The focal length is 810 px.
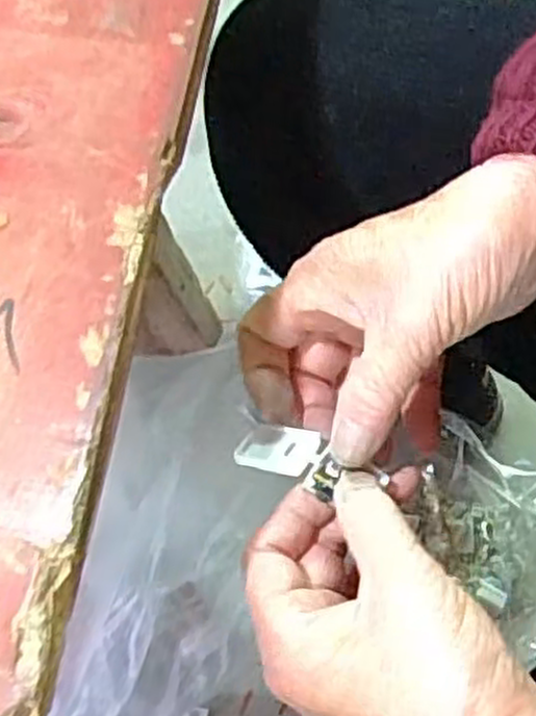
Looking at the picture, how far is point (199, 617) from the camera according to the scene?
661 mm

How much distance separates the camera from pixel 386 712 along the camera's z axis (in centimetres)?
22.9

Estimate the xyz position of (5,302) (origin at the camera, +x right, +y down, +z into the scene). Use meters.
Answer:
(-0.072, -0.015, 0.249)

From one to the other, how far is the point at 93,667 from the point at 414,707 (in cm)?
46.0

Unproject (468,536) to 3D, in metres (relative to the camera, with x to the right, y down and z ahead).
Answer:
(0.167, 0.147, 0.645)

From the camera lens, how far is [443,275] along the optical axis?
0.27 m

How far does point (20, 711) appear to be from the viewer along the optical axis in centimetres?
20.6

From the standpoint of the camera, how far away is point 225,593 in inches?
26.02

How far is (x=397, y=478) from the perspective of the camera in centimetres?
29.7

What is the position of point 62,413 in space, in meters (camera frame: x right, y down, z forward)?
(-0.053, 0.015, 0.232)

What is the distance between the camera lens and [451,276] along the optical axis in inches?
10.48

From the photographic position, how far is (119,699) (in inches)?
24.56

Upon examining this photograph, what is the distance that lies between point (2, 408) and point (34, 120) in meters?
0.10

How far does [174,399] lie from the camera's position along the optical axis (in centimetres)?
57.9
